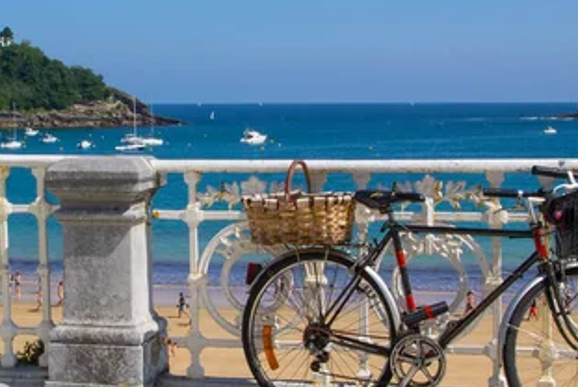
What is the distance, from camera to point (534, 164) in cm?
541

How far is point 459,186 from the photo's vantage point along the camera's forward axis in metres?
5.50

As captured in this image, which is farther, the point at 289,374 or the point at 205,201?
the point at 289,374

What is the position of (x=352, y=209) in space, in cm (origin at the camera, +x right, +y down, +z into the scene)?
(31, 8, 542)

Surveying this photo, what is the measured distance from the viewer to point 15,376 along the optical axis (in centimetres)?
621

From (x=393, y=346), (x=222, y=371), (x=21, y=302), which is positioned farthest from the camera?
(x=21, y=302)

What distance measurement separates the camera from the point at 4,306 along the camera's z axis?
641 centimetres

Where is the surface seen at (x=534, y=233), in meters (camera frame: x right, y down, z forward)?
(1.14, 0.18, 5.22)

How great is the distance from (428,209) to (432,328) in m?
0.60

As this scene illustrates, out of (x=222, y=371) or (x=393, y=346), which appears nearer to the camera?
(x=393, y=346)

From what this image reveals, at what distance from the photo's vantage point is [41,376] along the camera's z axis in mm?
6149

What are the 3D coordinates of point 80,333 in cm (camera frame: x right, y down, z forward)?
(-113, 77, 590)

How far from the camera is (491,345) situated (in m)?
5.64

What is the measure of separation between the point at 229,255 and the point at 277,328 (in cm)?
48

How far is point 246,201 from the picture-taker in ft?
17.6

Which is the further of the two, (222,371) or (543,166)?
(222,371)

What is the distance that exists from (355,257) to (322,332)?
0.46 m

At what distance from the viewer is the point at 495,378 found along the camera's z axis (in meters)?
5.58

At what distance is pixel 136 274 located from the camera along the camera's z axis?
19.4 ft

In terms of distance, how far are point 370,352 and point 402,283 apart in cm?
41

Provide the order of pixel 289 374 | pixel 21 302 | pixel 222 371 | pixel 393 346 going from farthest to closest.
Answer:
pixel 21 302 → pixel 222 371 → pixel 289 374 → pixel 393 346

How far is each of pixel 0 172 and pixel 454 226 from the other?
8.67ft

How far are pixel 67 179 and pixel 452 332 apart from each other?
7.00 ft
